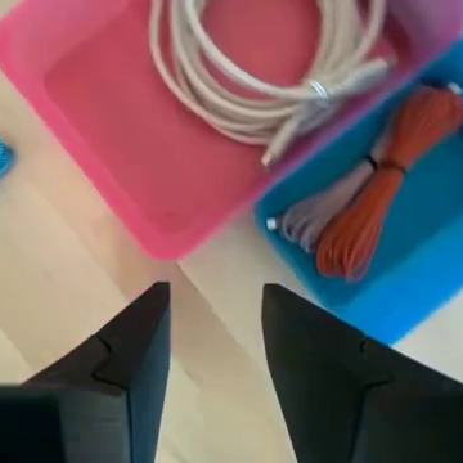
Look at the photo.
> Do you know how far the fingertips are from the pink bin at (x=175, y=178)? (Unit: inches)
8.7 inches
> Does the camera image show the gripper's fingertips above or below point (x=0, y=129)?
below
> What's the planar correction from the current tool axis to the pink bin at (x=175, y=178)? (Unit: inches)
0.6 inches to the left and 0.8 inches down
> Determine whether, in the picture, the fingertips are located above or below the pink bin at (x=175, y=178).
below
